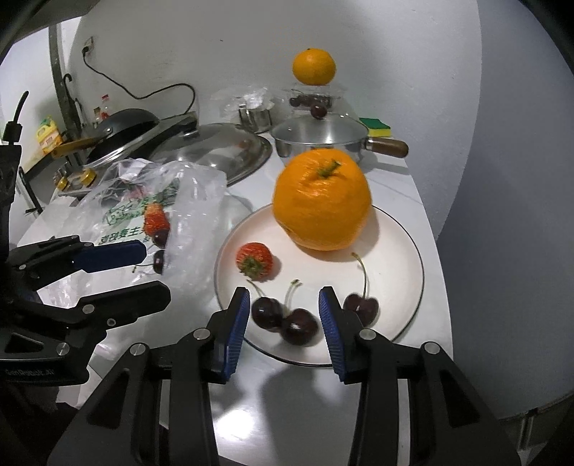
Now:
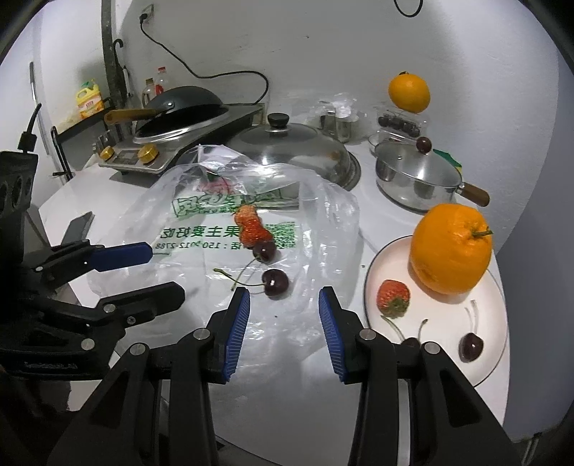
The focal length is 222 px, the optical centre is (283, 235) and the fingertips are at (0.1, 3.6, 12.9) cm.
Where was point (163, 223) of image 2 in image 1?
[101, 232]
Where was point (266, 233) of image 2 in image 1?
[164, 223]
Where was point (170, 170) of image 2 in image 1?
[97, 187]
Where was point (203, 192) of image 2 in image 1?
[129, 200]
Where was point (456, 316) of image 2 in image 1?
[343, 275]
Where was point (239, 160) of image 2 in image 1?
[146, 167]
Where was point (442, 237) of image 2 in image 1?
[284, 186]
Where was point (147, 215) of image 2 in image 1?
[81, 226]
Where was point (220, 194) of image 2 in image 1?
[139, 199]
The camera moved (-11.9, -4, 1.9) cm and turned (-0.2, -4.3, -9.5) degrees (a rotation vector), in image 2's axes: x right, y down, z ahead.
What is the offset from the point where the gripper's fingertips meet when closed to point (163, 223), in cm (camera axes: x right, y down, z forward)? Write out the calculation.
Same point in image 1: (101, 232)
Lens distortion: too large to triangulate
Estimated depth ≈ 30.3 cm
Right of the camera ≈ -18.3 cm
Down from the camera ≈ -1.8 cm
From the fingertips = (right, down, depth) - fingertips = (-18.3, -1.8, 30.3) - (0.1, 3.6, 12.9) = (-18.4, -5.4, 17.4) cm
Is that point where the fingertips would close? no
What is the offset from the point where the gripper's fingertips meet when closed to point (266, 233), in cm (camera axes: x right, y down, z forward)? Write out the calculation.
Same point in image 1: (164, 223)
Lens distortion: too large to triangulate
Estimated depth ≈ 26.6 cm
Right of the camera = (x - centre x) * depth / focal length = (266 - 283) * 26.6 / 222 = -2.0 cm
Down from the camera = (y - centre y) * depth / focal length = (233 - 235) * 26.6 / 222 = -0.2 cm
From the fingertips = (right, down, depth) - fingertips = (-2.0, -0.2, 26.6) - (0.1, 3.6, 12.9) = (-2.1, -3.8, 13.7) cm
Is that point where the fingertips would close? no
